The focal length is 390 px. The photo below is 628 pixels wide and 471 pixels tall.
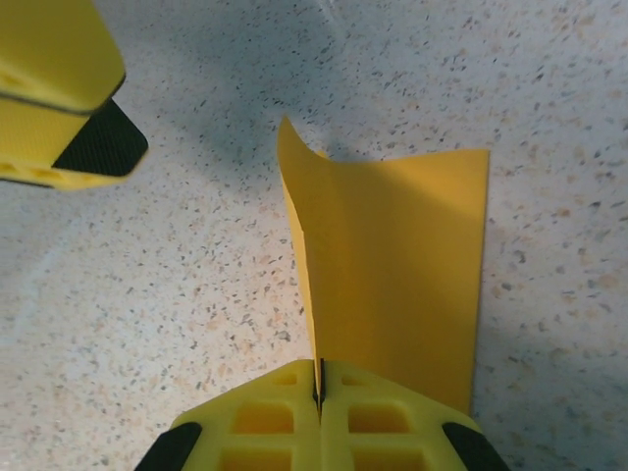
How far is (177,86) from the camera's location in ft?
0.888

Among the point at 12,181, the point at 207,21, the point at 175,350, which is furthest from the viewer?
the point at 207,21

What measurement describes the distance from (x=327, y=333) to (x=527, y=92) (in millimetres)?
116

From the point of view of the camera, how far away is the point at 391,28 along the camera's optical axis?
19.4 cm

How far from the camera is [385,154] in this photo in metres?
0.161

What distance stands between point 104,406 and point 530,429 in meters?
0.169

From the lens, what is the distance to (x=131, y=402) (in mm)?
165

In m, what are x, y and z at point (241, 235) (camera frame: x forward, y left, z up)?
(0.178, 0.034, 0.002)

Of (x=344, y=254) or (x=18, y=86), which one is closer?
(x=18, y=86)

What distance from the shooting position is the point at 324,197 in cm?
15.9

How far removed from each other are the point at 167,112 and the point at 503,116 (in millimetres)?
212

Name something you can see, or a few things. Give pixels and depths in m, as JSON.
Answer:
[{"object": "paper", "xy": [402, 265], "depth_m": 0.135}]

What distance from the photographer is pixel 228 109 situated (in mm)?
228

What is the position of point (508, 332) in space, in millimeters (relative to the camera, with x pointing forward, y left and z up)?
(112, -57, -27)

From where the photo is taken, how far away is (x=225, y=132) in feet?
0.720

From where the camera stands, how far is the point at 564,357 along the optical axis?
10.4cm

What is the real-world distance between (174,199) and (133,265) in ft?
0.137

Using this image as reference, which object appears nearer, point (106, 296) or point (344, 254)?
point (344, 254)
